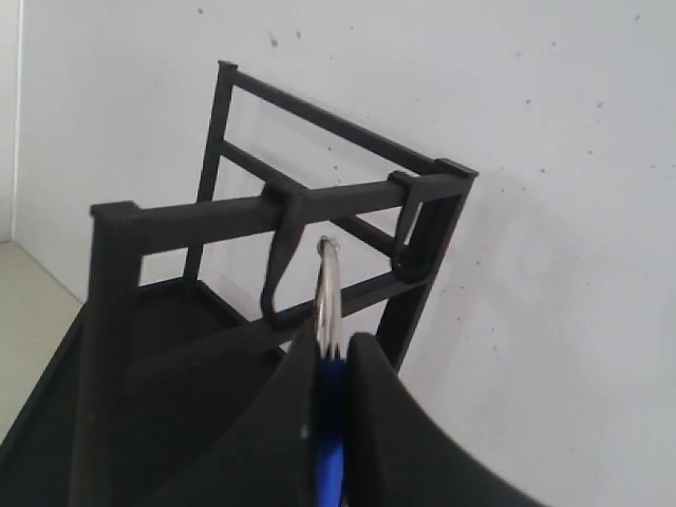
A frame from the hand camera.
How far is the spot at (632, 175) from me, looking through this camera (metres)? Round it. about 0.29 metres
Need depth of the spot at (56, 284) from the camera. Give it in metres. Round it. about 0.73 metres
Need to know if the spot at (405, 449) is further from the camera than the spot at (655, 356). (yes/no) no
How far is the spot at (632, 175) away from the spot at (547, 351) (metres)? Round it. about 0.12 metres
